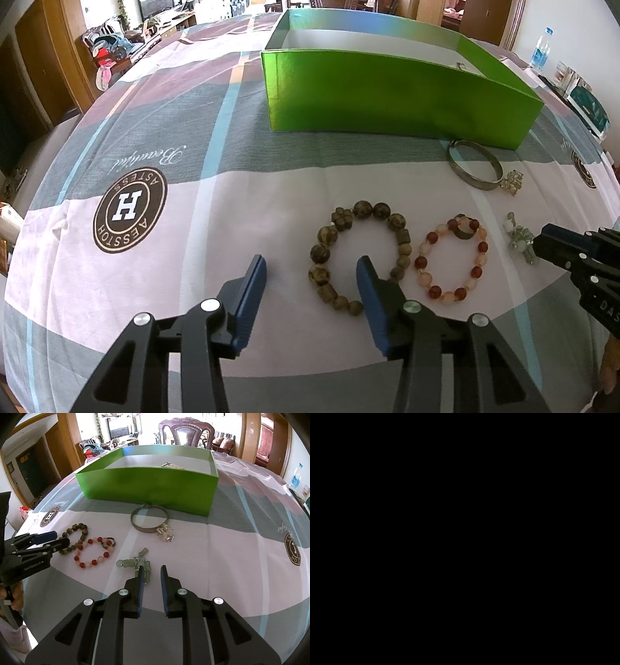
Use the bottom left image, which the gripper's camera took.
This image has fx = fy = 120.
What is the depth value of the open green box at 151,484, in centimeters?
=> Somewhere near 16.6 cm.
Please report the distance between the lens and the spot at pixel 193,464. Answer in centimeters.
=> 26.9 cm, roughly.
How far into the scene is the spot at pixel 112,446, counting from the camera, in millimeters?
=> It's roughly 2528 mm from the lens.
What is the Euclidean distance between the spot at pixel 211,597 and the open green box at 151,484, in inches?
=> My estimate is 6.7 in.
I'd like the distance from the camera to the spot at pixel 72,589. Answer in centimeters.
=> 12.6 cm from the camera.
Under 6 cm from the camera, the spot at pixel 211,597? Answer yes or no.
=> no
